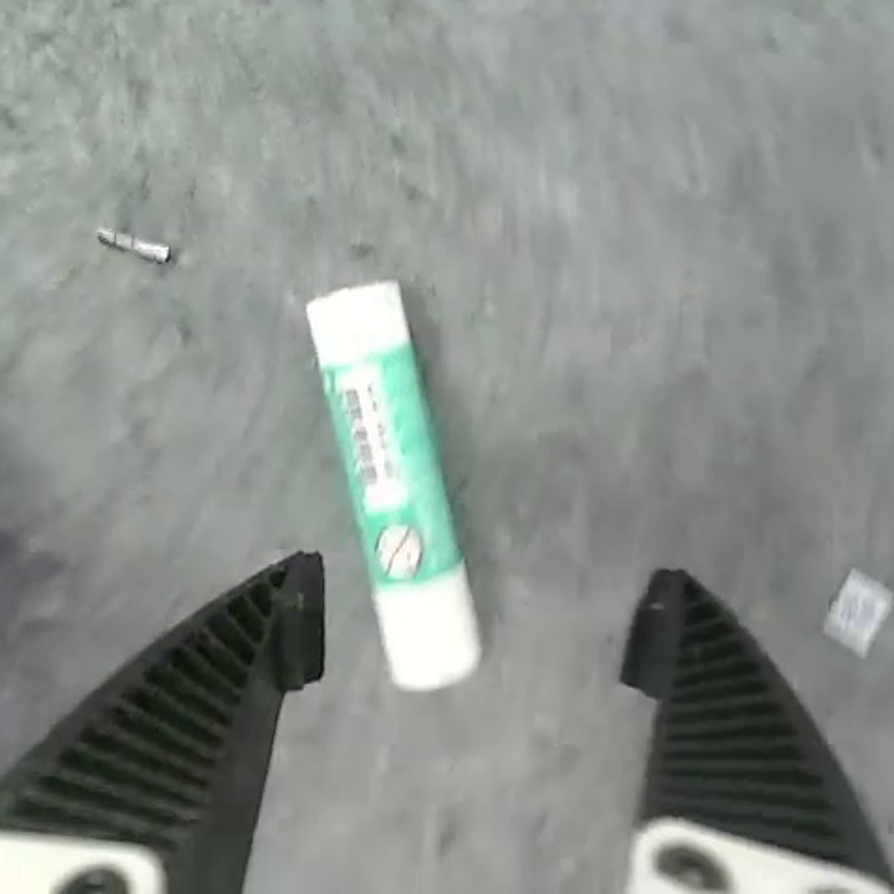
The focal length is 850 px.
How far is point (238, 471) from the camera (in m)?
0.194
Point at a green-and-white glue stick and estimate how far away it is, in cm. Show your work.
Location: (392, 482)
Edge pixels: (350, 288), (442, 686)
Size in the image = √((442 − 350)² + (686 − 288)²) = 408 px
True size ≈ 9.2 cm
Depth = focal length × true size / size in the image = 850 × 9.2 / 408 = 19.2 cm
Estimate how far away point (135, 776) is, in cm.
8.9
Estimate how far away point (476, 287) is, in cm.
19.4
